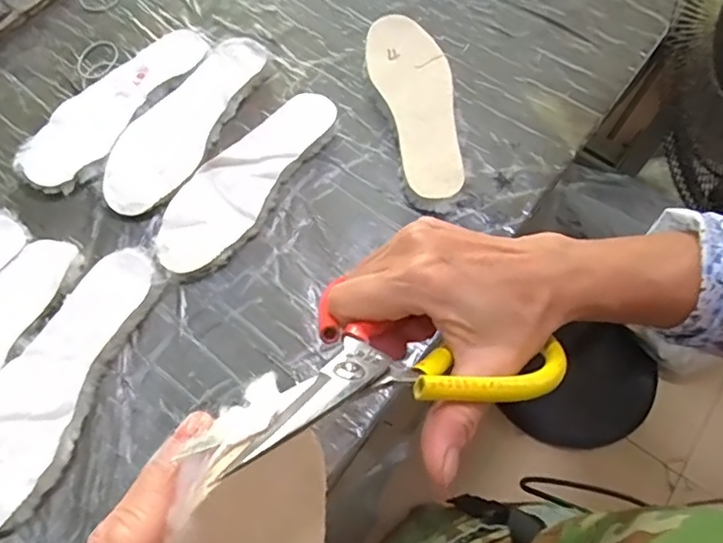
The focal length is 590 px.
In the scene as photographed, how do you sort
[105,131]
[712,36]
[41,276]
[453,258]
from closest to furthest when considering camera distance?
[453,258], [712,36], [41,276], [105,131]

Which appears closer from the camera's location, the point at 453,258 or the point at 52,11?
the point at 453,258

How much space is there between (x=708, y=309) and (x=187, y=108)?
551 mm

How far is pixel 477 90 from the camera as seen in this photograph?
0.681 m

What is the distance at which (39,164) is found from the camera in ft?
1.995

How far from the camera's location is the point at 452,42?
0.708 m

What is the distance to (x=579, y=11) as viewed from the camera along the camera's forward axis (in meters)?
0.726

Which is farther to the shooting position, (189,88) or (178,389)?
(189,88)

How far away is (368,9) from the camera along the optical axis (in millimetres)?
735

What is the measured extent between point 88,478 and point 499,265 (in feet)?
1.374

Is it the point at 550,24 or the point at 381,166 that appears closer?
the point at 381,166

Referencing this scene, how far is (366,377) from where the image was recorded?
23.5cm

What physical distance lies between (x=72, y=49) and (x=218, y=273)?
0.362 m

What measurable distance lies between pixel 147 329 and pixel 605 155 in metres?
1.365

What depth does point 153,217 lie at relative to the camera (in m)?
0.609

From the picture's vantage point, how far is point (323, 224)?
2.014 feet

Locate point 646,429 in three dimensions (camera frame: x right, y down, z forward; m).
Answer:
(0.604, 0.333, 1.269)

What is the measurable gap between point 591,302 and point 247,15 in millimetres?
611

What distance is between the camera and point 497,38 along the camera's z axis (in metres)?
0.715

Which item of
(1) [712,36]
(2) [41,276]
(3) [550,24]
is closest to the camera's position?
(1) [712,36]

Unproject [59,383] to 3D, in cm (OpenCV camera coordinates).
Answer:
(-26.6, 9.8, 52.1)

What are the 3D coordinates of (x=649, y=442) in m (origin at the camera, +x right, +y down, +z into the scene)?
(0.612, 0.363, 1.277)

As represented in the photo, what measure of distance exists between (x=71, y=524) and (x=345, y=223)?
0.363 metres
